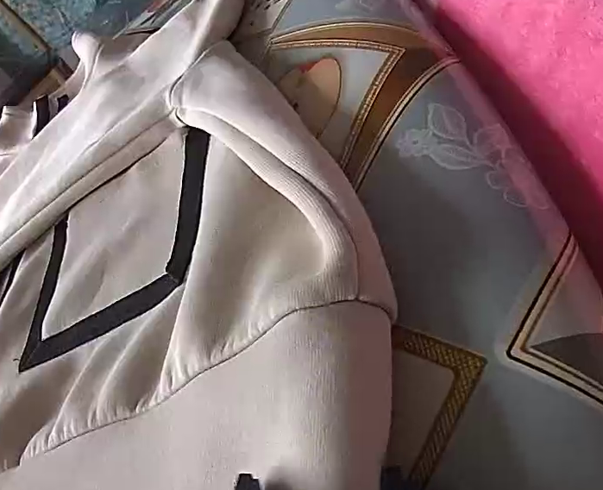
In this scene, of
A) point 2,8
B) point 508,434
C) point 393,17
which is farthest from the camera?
point 2,8

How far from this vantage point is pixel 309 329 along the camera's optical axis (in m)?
0.14

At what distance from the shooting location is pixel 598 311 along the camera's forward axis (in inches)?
4.83

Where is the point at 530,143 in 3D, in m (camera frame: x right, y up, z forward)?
(0.084, 0.041, 0.183)

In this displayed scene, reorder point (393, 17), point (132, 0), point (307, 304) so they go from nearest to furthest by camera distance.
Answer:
point (307, 304) → point (393, 17) → point (132, 0)

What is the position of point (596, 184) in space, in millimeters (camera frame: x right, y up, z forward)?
(94, 24, 152)

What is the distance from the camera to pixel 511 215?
146 millimetres

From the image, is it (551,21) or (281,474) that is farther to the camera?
(551,21)

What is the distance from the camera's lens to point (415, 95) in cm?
19.3

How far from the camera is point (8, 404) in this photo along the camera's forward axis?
0.714ft

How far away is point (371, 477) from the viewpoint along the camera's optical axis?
106mm

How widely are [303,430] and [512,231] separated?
8.0cm

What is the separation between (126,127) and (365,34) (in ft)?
0.52

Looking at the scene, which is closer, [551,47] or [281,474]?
[281,474]

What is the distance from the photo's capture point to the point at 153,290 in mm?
219

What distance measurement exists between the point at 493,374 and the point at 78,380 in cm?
16.7

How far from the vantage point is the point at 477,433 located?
0.360 ft

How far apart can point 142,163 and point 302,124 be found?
0.433ft

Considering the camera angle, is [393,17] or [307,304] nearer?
[307,304]

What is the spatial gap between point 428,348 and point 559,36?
0.442ft

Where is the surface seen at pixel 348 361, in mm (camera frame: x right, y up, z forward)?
(11, -28, 126)

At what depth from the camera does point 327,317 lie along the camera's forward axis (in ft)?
0.44

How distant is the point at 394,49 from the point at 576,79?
3.25 inches
